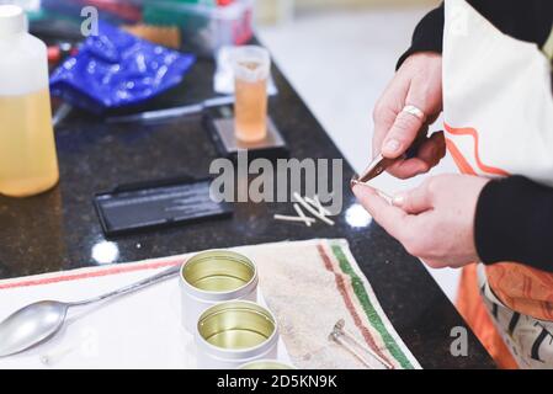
what depth is the blue plastic bag located at 117,72 at
I need it in meters.
About 1.5 m
